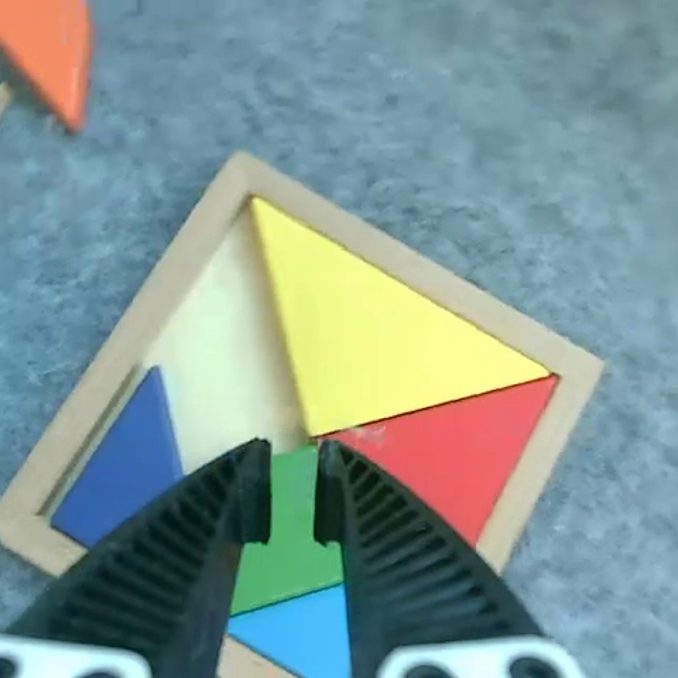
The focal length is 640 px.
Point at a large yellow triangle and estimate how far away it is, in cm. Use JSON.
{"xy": [366, 332], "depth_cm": 17.9}
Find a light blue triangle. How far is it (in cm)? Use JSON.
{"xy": [301, 636], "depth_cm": 16.5}
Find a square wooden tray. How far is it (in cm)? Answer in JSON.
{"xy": [557, 423], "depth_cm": 18.0}
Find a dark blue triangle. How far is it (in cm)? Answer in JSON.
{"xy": [119, 475], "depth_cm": 17.0}
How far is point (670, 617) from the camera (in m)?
0.179
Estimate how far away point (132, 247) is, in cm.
18.9
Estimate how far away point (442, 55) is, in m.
0.209
